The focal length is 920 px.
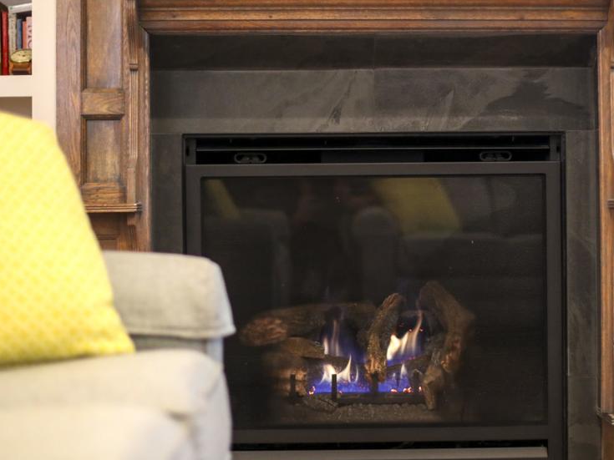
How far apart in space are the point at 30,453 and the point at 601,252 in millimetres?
1703

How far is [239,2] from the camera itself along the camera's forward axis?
2130 millimetres

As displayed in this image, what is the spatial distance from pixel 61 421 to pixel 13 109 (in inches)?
70.6

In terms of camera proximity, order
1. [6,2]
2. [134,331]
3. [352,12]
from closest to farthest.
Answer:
[134,331], [352,12], [6,2]

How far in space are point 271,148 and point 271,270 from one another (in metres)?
0.31

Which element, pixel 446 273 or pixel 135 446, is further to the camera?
pixel 446 273

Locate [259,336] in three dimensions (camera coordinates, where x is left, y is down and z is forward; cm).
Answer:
(12, 27, 236)

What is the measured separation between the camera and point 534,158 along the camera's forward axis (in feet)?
7.58

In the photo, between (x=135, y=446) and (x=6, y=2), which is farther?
(x=6, y=2)

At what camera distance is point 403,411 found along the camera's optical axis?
2.37 metres

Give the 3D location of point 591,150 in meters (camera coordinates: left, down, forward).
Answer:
(-0.71, -0.20, 2.24)

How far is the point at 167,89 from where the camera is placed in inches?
90.2

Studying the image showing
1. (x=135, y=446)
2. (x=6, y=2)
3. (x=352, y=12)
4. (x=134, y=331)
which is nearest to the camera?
(x=135, y=446)

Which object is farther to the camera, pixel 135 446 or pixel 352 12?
pixel 352 12

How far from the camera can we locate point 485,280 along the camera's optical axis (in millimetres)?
2328

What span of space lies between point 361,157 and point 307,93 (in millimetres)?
213

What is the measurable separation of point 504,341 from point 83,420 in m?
1.65

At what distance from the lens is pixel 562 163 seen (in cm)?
228

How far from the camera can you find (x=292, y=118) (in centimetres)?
228

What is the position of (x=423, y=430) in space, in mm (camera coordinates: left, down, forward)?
(-297, 507, 2337)

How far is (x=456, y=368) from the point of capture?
2.35 meters

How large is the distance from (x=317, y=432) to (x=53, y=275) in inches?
50.3

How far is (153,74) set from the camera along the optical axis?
228 centimetres
